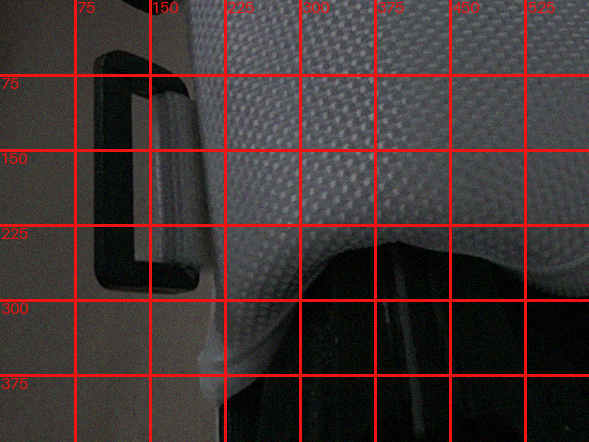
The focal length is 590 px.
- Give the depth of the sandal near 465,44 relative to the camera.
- 7.1 cm.
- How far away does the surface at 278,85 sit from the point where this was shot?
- 7.5 cm.
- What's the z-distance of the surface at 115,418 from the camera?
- 12.8 cm.
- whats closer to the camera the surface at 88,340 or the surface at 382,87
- The surface at 382,87.
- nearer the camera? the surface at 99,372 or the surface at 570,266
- The surface at 570,266.
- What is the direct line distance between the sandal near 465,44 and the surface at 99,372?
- 10.5 cm.
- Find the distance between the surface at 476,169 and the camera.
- 6.5 cm.
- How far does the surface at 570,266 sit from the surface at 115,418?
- 9.8 cm.
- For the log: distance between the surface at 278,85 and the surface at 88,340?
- 8.9 cm.
